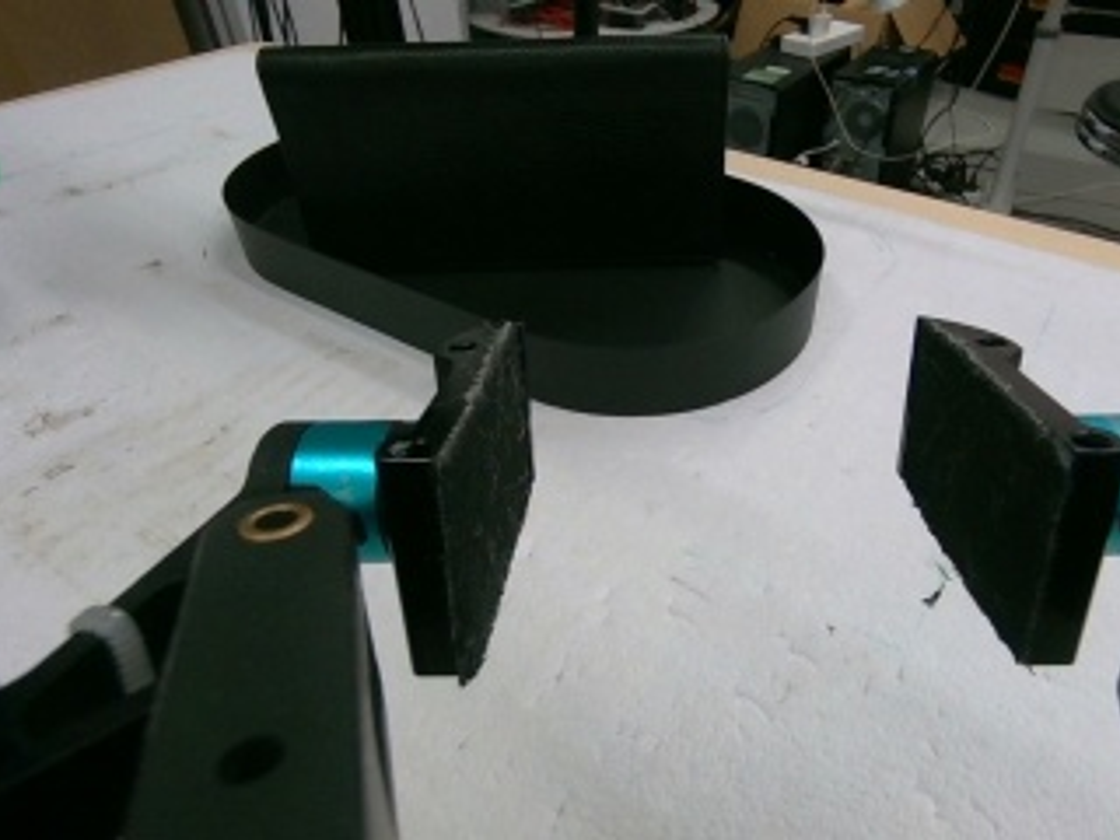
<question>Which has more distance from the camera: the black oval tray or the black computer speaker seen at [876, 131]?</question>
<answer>black computer speaker</answer>
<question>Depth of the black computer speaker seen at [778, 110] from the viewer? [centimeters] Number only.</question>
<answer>151.6</answer>
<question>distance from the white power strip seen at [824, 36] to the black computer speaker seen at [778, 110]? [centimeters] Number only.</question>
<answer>27.1</answer>
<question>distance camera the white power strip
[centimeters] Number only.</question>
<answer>163.9</answer>
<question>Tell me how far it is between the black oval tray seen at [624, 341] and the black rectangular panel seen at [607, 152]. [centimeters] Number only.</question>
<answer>8.3</answer>
